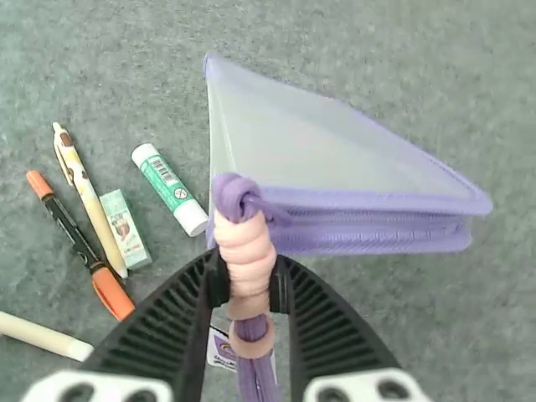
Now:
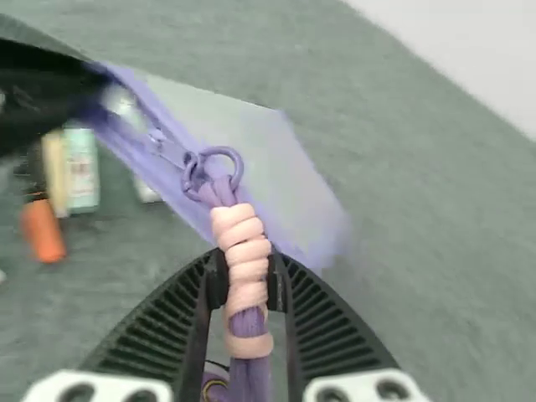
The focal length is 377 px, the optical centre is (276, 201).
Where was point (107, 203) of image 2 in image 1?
[161, 251]
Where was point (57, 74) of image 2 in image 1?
moved
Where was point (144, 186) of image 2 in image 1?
[186, 222]
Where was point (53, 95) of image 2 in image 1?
moved
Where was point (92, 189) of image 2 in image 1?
[141, 243]
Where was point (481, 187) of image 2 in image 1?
out of view
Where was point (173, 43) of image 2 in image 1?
[170, 73]
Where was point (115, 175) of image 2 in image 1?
[159, 221]
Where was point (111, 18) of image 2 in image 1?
[108, 76]
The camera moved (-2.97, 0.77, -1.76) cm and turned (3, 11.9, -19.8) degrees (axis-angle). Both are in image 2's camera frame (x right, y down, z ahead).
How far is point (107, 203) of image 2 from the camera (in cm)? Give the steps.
Same point in image 1: (161, 251)
Lens distortion: small
Corrected for the turn = (161, 251) rotated by (-3, -11.9, 19.8) degrees = (53, 216)
Parallax in x = 53 - 107 = -54 px
Pixels from centre = 53 - 276 = -223 px
Depth = (focal length · move right - pixels from centre · move ahead) / parallax = (377 · (-2.97) - (-223) · (-1.76)) / (-54) = (-1119.69 - 392.48) / (-54) = -1512.17 / (-54) = 28.0 cm
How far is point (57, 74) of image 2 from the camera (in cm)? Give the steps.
Same point in image 1: it moved, so can't triangulate
Depth ≈ 15.5 cm
